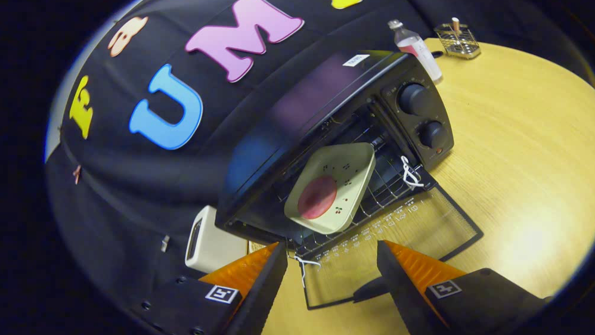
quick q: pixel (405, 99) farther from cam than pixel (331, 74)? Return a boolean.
False
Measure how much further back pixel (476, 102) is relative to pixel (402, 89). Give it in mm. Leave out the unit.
73
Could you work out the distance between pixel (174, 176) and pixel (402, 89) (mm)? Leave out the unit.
916
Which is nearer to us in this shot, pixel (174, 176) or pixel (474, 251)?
pixel (474, 251)
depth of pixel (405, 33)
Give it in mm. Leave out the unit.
258
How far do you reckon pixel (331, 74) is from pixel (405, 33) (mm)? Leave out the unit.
243
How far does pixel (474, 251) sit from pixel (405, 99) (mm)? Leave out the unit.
226
